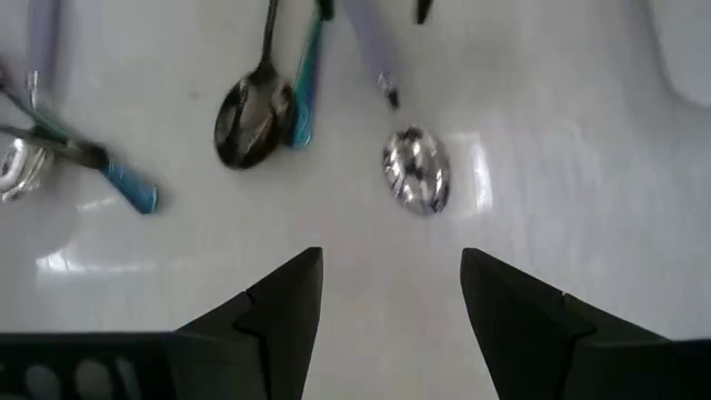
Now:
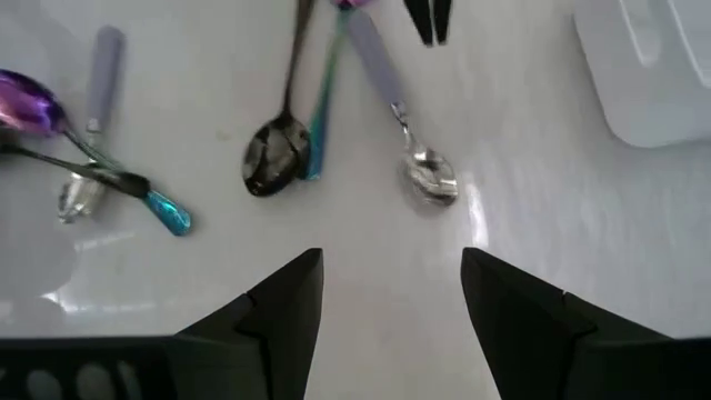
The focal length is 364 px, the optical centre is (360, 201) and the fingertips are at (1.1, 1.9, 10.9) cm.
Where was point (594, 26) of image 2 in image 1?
out of view
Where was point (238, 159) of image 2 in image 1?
[210, 122]
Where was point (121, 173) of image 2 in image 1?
[73, 141]
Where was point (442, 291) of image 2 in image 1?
[441, 281]
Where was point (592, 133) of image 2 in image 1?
[638, 82]
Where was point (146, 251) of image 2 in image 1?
[110, 230]
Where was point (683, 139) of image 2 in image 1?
out of view
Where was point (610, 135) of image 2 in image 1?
[664, 85]
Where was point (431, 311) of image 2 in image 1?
[429, 303]
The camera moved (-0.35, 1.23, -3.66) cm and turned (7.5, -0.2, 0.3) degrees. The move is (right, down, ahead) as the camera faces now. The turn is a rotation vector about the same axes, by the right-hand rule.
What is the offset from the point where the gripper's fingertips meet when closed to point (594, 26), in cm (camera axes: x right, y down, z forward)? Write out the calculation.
In image 1: out of view, so can't triangulate
Depth ≈ 23.9 cm
Right of the camera ≈ 15.6 cm
Down from the camera ≈ -11.7 cm
From the fingertips = (right, down, depth) − fingertips = (15.6, -11.7, 23.9) − (1.1, 1.9, 10.9) = (14.5, -13.6, 13.0) cm
Is that point where the fingertips would close? no
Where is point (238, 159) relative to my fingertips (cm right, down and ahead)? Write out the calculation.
In image 1: (210, 122)
Lens distortion: small
Without the rotation = (210, 122) rotated by (-7.5, 0.2, -0.3) degrees = (214, 172)
Disparity in x = 214 − 238 = -24 px
Pixels from centre = 214 − 360 = -146 px
Depth = (focal length × move right − pixels from centre × move ahead) / disparity = (364 × (-0.35) − (-146) × (-3.66)) / (-24) = (-127.4 − 534.36) / (-24) = -661.76 / (-24) = 27.6 cm
Right of the camera = (x − centre x) × depth / focal length = (238 − 360) × 27.6 / 364 = -9.3 cm
Down from the camera = (y − centre y) × depth / focal length = (159 − 201) × 27.6 / 364 = -3.2 cm
From the fingertips = (right, down, depth) − fingertips = (-9.3, -3.2, 27.6) − (1.1, 1.9, 10.9) = (-10.4, -5.1, 16.7) cm
Is that point where the fingertips would close? no
